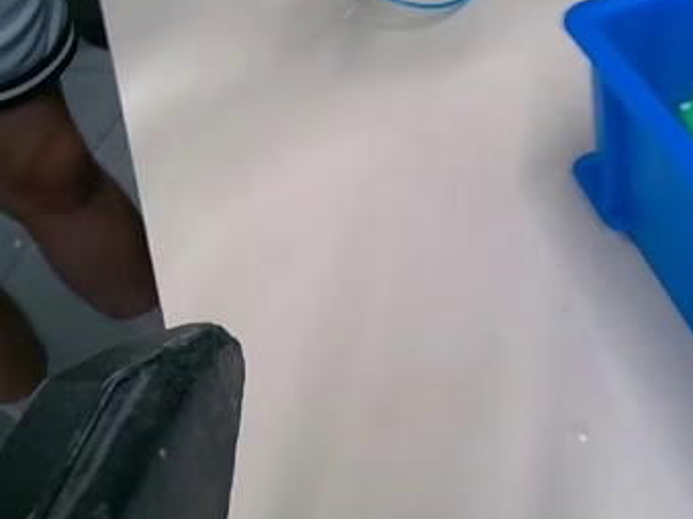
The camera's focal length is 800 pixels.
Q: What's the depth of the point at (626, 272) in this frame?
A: 12.0 in.
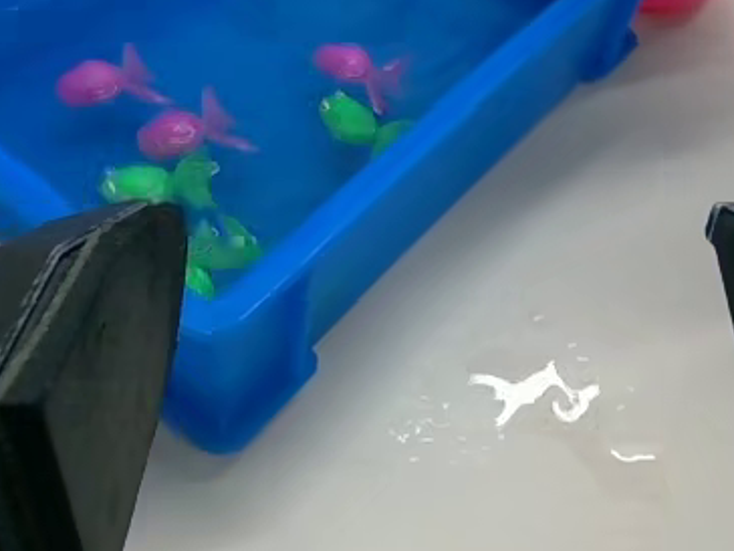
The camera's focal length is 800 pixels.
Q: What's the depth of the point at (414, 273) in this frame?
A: 11.8 in.
